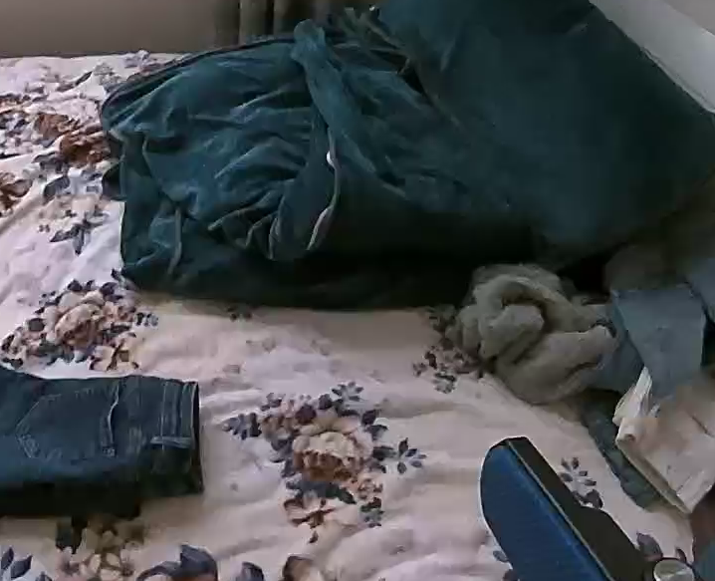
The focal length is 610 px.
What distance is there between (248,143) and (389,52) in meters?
0.358

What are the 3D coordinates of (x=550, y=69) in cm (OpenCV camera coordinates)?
(34.9, -37.3, 98.7)

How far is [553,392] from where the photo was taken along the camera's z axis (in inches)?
36.05

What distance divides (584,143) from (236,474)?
73.7cm

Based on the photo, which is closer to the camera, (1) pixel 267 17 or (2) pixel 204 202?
(2) pixel 204 202

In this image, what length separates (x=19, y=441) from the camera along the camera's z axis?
671mm

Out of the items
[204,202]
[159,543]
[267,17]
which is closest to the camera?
[159,543]

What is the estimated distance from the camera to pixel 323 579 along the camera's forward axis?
27.77 inches

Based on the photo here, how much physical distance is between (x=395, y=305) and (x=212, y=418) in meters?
0.365

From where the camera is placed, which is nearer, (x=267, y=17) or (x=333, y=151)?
(x=333, y=151)

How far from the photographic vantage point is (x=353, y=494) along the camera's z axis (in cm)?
78.9

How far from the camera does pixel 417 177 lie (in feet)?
3.306

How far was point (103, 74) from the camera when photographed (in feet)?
4.351

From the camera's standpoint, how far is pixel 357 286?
0.984 meters

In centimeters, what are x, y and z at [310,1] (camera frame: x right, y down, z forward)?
(-10.3, -78.6, 154.9)

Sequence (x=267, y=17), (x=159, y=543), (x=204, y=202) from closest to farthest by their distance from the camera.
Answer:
(x=159, y=543)
(x=204, y=202)
(x=267, y=17)

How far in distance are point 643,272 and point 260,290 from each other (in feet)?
2.055

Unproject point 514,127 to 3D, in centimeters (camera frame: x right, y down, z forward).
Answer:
(27.2, -26.8, 99.1)

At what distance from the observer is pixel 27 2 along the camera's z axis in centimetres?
140.2

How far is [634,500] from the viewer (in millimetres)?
873

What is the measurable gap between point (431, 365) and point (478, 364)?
3.34 inches

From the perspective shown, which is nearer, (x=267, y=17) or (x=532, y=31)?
(x=532, y=31)

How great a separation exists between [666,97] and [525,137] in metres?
0.282
